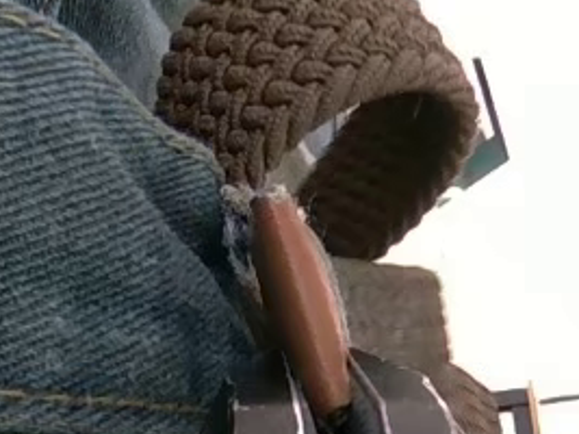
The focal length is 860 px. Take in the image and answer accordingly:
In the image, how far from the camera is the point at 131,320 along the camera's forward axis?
10.0 cm

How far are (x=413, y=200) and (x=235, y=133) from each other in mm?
42

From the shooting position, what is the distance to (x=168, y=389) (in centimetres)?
10.3

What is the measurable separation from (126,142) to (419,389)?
4.6 centimetres

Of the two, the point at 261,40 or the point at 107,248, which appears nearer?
the point at 107,248

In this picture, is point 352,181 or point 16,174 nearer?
point 16,174

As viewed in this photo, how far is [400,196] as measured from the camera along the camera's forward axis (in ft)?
0.499

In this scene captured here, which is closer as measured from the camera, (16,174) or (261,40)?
(16,174)

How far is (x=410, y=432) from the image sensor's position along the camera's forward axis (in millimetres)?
76

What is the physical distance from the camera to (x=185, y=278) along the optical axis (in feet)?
0.348

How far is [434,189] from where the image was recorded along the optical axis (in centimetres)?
15.2

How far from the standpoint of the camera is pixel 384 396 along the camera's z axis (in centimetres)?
8.2

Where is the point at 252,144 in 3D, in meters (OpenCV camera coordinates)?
(-0.005, -0.010, 0.120)

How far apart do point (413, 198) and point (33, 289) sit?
8.0 cm

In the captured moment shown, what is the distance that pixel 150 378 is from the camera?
0.333ft

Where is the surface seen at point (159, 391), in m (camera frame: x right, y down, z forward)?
(-0.016, 0.021, 0.103)

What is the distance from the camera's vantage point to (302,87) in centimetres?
12.0

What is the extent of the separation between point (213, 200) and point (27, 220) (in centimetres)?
2.7

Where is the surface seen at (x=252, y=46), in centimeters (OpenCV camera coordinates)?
(-0.6, -2.5, 12.9)

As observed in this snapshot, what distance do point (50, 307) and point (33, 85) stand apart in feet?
0.081

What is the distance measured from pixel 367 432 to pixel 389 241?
0.083 metres
